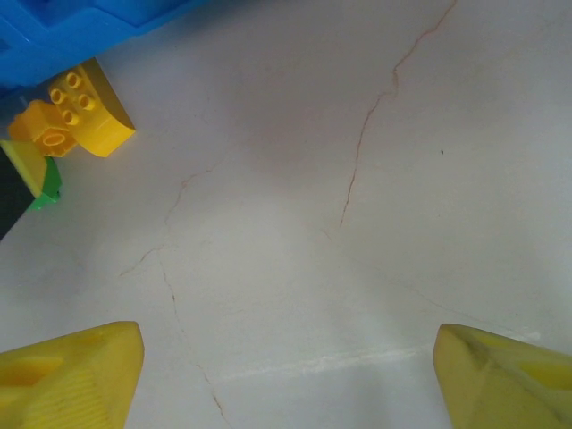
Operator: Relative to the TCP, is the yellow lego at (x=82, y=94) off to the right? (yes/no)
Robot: No.
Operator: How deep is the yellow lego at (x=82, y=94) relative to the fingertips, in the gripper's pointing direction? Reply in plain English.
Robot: Along where the gripper points, the separation between its tips and the yellow lego at (x=82, y=94) is 0.159 meters.
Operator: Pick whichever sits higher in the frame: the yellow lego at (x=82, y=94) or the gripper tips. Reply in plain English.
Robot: The yellow lego at (x=82, y=94) is higher in the frame.
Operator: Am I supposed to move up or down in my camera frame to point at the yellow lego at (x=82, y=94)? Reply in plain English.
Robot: For the fingers to point right at the yellow lego at (x=82, y=94), the wrist-cam view says move up.
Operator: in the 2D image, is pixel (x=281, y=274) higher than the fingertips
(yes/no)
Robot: Yes.
